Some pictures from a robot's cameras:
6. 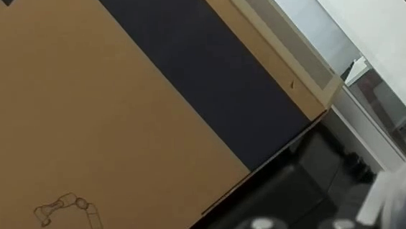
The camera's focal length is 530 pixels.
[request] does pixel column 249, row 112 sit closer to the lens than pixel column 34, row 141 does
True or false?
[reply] true
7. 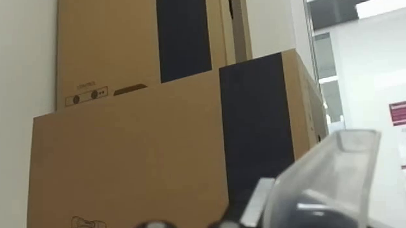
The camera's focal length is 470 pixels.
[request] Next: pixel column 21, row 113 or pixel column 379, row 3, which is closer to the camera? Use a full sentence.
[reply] When pixel column 21, row 113 and pixel column 379, row 3 are compared by distance to the camera, the closer is pixel column 21, row 113.
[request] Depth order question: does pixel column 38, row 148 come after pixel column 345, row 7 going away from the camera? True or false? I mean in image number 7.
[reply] false
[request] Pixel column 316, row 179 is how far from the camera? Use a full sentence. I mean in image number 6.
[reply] Pixel column 316, row 179 lies at roughly 98.5 cm from the camera.
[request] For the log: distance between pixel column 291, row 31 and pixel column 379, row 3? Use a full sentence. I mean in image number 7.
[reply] The 3D distance between pixel column 291, row 31 and pixel column 379, row 3 comes to 222.1 cm.
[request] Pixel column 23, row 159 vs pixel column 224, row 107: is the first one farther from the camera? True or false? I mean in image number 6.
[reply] true
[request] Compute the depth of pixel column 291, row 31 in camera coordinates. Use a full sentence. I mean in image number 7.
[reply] By my estimate, pixel column 291, row 31 is 163.0 cm from the camera.
